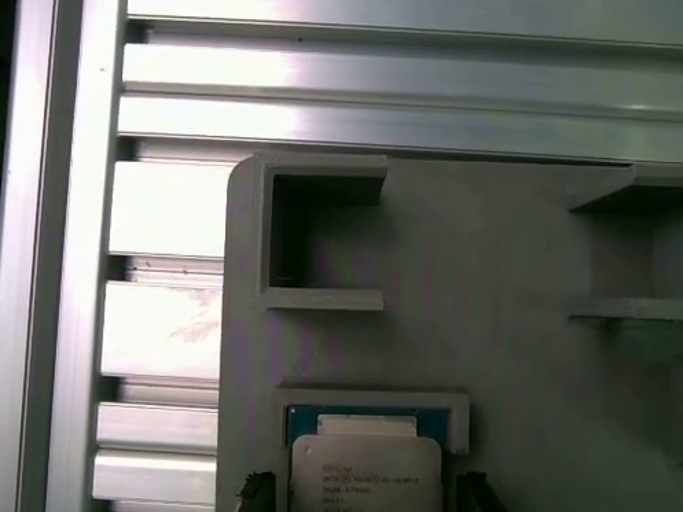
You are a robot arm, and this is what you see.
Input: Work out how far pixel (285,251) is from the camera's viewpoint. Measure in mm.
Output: 154
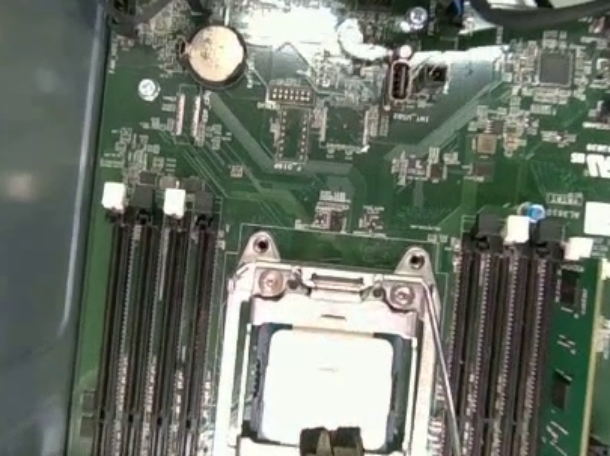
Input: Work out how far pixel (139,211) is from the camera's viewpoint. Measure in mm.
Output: 204
